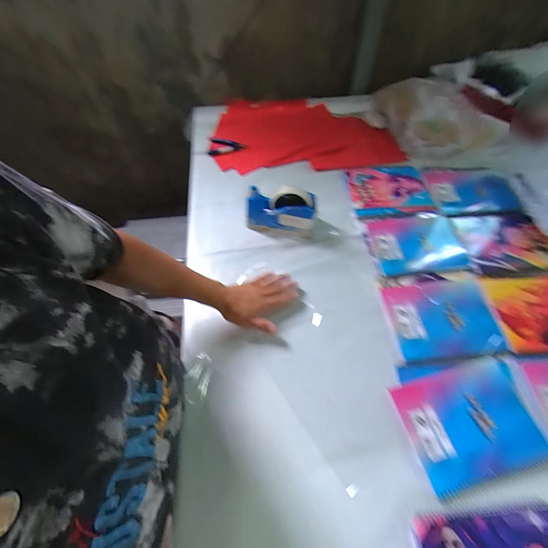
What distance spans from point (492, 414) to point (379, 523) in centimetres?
24.0

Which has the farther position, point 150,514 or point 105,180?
point 105,180

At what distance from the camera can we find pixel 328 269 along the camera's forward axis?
583mm

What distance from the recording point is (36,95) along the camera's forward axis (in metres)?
0.90

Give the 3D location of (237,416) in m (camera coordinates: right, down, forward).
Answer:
(-0.060, 0.232, 0.441)

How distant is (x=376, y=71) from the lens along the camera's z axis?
106.2 centimetres

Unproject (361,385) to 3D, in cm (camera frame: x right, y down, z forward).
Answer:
(14.7, 18.7, 45.3)

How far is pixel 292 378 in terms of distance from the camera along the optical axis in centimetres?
46.7

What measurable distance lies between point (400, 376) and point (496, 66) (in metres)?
1.03

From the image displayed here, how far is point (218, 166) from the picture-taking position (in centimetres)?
76.4

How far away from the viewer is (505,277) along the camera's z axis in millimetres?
559

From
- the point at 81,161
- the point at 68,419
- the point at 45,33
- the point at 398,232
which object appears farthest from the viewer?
the point at 81,161

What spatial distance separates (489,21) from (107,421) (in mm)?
1405

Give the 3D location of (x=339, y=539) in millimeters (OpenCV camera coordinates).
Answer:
(91, 365, 370)

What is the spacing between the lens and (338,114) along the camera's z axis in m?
0.88

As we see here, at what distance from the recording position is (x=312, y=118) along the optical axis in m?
0.87

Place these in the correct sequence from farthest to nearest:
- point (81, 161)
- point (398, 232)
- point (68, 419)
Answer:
1. point (81, 161)
2. point (398, 232)
3. point (68, 419)

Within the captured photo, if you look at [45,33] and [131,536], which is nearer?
[131,536]

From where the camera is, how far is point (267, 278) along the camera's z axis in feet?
1.78

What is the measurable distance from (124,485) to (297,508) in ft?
1.02

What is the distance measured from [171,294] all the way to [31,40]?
940mm

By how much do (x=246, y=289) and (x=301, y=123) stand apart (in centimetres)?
65.6
